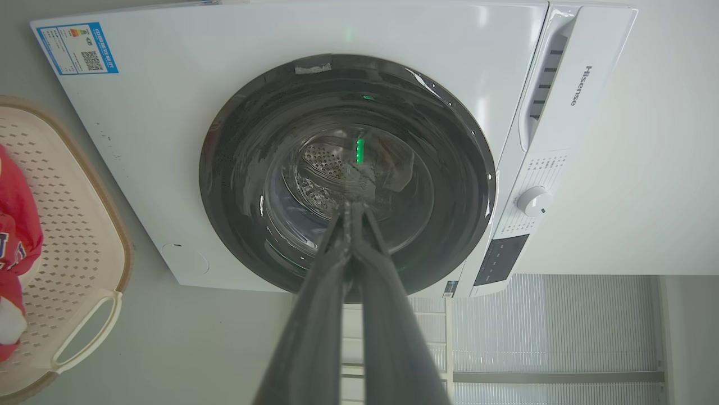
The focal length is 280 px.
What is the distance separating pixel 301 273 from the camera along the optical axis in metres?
0.514

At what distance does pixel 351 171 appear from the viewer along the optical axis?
1.657 ft

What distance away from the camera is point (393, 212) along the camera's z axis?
0.539 meters
